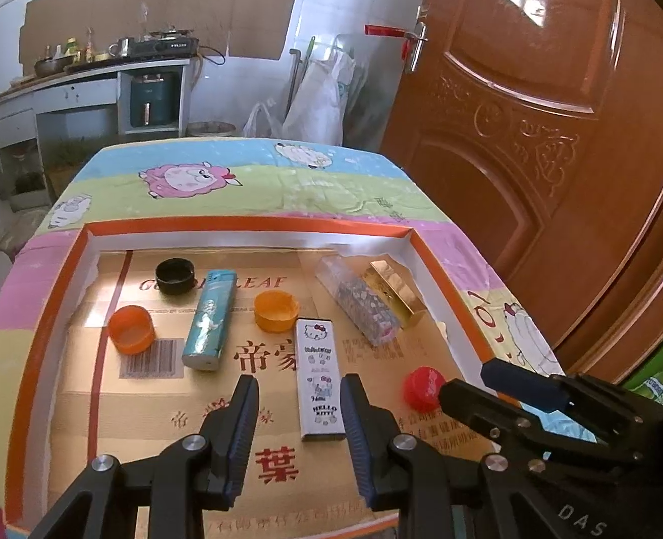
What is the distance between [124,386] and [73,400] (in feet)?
0.12

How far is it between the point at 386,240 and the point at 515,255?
1.450ft

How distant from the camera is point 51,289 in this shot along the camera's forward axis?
0.455 ft

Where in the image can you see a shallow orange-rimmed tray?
(32, 354)

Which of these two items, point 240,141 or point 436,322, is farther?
point 240,141

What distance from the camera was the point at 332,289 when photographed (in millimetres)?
239

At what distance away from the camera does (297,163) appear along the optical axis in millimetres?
443

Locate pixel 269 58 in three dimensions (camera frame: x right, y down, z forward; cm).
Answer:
(-34.5, -132.6, 158.0)

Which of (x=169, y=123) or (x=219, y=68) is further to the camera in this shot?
(x=219, y=68)

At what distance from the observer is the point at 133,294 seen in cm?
19.1

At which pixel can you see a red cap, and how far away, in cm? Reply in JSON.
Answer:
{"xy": [423, 387], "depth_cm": 18.3}

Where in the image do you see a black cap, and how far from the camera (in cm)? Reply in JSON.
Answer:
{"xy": [175, 276], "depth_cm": 21.0}

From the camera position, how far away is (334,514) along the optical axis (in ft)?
0.40

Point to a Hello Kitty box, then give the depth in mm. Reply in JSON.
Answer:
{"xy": [319, 379], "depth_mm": 168}

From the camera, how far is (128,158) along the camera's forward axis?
374mm

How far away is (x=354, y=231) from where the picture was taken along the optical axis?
281 mm

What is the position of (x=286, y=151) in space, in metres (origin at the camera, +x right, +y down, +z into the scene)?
(-0.070, -0.194, 0.477)

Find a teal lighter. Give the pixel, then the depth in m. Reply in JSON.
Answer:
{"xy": [209, 326], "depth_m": 0.170}

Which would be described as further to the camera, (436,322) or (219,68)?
(219,68)

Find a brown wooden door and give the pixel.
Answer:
(557, 152)

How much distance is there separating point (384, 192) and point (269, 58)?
1718mm

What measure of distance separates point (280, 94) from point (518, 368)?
2.00 metres

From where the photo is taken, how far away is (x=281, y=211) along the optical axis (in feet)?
1.06
